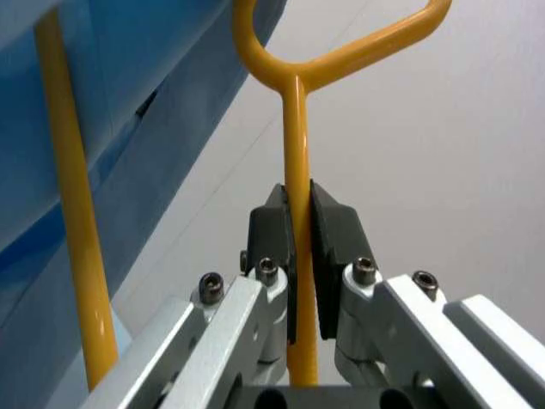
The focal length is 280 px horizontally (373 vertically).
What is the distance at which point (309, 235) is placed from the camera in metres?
0.12

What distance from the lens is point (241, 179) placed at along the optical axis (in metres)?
0.61

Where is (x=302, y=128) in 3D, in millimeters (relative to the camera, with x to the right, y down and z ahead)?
(14, -27, 131)

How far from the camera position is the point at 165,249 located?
1.944 ft

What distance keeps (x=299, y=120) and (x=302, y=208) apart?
0.104ft

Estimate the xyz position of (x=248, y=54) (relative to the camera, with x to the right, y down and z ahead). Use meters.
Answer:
(-0.012, -0.056, 0.139)

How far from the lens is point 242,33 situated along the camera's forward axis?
0.14 metres

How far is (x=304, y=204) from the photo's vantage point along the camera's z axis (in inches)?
4.88

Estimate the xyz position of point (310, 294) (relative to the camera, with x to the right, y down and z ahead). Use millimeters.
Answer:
(16, 29, 119)

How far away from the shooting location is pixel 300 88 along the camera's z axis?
135 mm

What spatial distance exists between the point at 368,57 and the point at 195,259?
20.27 inches

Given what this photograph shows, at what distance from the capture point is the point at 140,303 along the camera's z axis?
0.57 meters

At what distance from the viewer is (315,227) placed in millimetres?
113

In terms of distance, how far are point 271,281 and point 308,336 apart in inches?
1.61

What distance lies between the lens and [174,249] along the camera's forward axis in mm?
592
